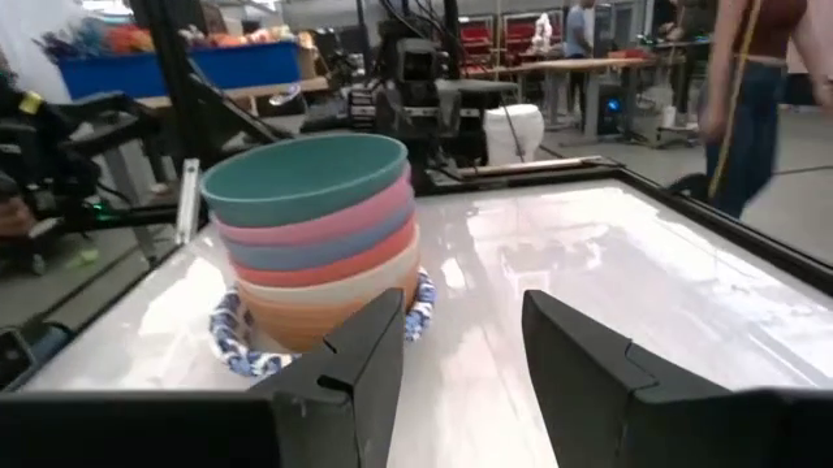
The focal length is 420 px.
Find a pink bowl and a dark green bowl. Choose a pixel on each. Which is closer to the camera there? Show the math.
Pink bowl: pixel (345, 221), depth: about 27.4 cm
Dark green bowl: pixel (296, 180), depth: about 38.4 cm
Depths: 27.4 < 38.4
Closer: pink bowl
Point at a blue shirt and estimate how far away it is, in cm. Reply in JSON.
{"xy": [574, 50], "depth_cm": 396.1}
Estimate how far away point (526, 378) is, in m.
0.295
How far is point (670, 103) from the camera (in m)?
3.701
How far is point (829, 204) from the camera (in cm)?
232.4
